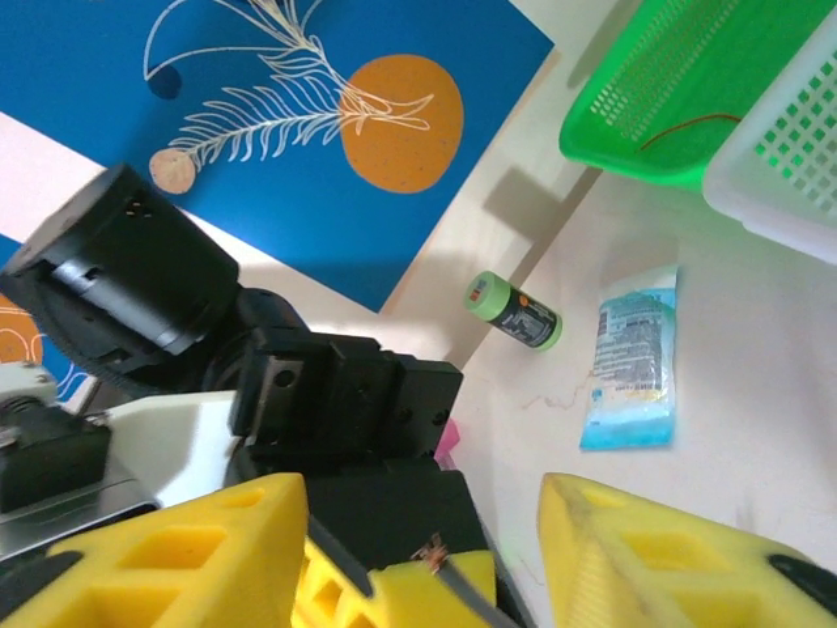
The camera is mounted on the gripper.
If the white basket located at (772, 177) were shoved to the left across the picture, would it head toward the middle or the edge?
the middle
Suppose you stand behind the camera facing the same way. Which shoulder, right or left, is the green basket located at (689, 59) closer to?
right
